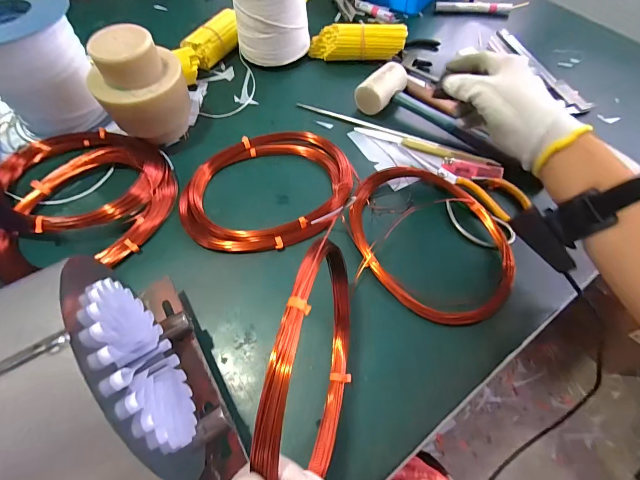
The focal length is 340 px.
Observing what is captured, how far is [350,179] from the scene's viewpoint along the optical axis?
1.458ft

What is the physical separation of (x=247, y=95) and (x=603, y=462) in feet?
4.46

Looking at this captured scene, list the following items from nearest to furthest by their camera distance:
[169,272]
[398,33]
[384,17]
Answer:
1. [169,272]
2. [398,33]
3. [384,17]

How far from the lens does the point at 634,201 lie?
0.27 m

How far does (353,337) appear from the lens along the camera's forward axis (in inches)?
13.60

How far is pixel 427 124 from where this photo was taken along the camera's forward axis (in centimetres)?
48.9

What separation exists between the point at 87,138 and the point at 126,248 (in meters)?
0.21

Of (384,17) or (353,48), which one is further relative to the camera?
(384,17)

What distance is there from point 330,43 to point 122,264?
0.46m

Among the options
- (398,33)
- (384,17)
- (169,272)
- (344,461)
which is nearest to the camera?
(344,461)

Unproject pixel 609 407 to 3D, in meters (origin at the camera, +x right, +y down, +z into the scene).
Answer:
(0.872, 0.504, 1.022)

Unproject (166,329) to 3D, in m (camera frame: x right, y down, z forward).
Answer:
(-0.136, 0.079, 0.300)

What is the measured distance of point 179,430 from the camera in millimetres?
205

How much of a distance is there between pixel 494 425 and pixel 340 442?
0.92 metres

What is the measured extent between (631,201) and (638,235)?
0.03 meters

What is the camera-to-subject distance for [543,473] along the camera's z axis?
0.93m

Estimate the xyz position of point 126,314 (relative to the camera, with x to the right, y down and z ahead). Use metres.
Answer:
(-0.125, 0.048, 0.221)

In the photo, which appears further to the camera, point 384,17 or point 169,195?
point 384,17

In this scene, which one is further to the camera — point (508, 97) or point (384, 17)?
point (384, 17)

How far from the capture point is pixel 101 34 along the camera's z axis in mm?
394

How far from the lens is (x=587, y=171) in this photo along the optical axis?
28.7 cm

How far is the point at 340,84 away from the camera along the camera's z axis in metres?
0.55

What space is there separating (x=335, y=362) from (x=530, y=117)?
0.29 meters
